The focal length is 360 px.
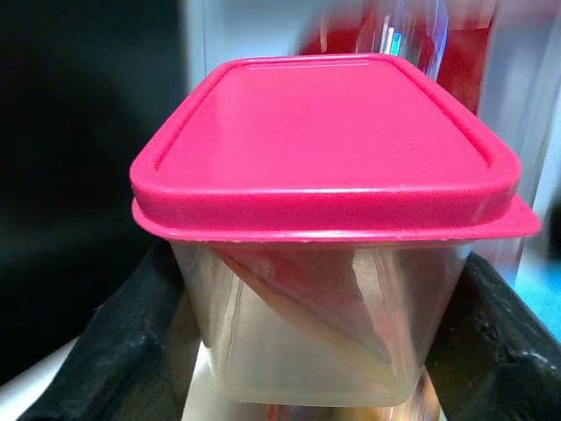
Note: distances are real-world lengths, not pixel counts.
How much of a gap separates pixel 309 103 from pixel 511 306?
59 millimetres

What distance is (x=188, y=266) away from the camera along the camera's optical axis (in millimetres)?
65

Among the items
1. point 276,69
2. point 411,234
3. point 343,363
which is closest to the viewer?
point 411,234

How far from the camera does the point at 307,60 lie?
119mm

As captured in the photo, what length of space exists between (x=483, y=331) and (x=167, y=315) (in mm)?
55

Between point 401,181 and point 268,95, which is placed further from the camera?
point 268,95

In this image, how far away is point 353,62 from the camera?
0.115 m

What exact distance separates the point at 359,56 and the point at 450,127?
0.195 feet

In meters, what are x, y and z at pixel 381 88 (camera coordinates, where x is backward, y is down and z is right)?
(-0.093, -0.031, 0.027)

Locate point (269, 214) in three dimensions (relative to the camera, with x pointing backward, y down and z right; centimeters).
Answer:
(-5.3, 0.1, -0.1)

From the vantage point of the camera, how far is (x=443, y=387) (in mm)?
74

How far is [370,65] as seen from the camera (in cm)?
11.1

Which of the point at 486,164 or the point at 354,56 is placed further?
the point at 354,56

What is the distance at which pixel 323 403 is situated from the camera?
94 millimetres

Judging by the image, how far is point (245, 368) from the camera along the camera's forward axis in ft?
0.290

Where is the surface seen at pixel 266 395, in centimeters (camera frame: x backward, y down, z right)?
(-9.4, 5.0, -0.3)

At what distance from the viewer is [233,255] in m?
0.062

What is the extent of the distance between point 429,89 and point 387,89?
0.010 meters

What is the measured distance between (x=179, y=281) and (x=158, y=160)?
2.3 cm

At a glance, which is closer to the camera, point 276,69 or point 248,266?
point 248,266

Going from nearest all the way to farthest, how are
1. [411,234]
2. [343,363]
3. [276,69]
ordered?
1. [411,234]
2. [343,363]
3. [276,69]

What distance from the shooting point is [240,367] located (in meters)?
0.088
